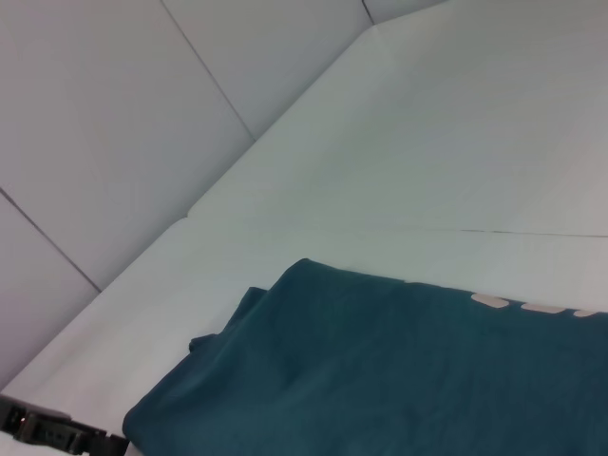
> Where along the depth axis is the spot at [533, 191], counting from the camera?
0.517 meters
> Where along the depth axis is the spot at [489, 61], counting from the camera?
0.779 meters
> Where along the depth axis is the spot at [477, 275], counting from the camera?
0.473 meters
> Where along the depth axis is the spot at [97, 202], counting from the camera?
0.920 meters
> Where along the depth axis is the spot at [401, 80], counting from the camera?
0.899 meters
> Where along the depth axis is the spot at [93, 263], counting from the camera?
0.925 meters
